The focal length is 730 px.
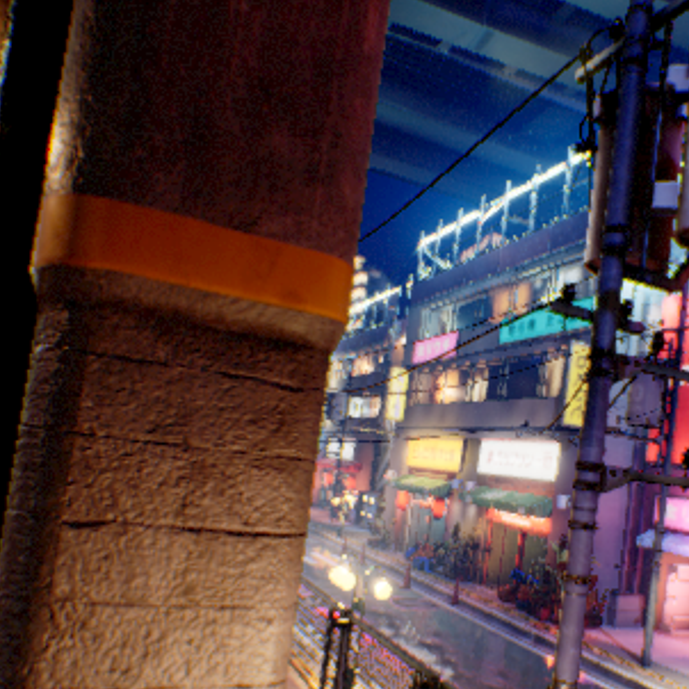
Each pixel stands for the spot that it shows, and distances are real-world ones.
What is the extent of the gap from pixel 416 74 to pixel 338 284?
138ft

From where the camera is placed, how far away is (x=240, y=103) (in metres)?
4.03

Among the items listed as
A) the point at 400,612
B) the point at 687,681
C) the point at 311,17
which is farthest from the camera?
the point at 400,612

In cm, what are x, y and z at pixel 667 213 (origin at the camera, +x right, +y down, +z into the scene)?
(269, -109, 584)

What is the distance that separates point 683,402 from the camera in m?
19.1

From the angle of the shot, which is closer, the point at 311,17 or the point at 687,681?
the point at 311,17

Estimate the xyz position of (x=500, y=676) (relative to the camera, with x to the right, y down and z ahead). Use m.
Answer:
(3.29, 7.07, 14.50)

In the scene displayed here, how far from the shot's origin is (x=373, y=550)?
105ft

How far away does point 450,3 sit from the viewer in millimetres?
32385

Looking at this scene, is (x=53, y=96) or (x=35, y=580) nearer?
(x=35, y=580)

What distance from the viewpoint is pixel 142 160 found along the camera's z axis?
12.7ft

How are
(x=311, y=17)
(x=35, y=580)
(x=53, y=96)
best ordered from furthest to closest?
(x=53, y=96)
(x=311, y=17)
(x=35, y=580)

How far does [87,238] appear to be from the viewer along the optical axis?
3.76m

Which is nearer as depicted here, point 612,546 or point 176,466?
point 176,466

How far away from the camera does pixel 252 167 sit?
4.01 meters

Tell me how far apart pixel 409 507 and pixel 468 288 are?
1043cm

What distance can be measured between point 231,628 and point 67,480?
3.56 ft

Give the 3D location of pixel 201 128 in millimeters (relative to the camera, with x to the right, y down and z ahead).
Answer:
(-650, -1031, 3956)

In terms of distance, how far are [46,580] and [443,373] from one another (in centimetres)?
2990

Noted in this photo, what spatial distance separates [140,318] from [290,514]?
124 centimetres

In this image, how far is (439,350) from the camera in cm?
3198

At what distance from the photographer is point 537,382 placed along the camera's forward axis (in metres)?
25.1

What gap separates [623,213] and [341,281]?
2.97m
